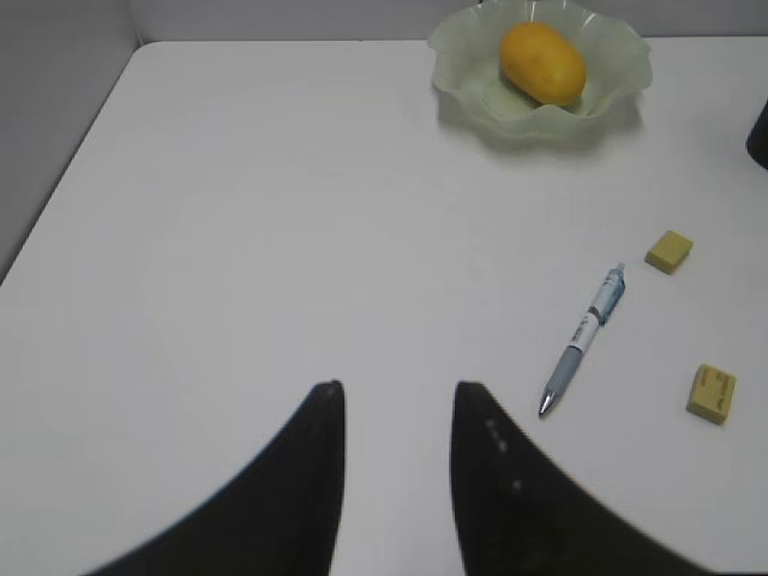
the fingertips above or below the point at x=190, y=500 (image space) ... above
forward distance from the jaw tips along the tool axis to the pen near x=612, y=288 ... 30 cm
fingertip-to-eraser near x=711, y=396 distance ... 33 cm
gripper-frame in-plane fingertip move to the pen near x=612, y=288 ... 16 cm right and 10 cm down
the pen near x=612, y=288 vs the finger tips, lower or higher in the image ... higher
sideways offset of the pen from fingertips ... 16 cm right
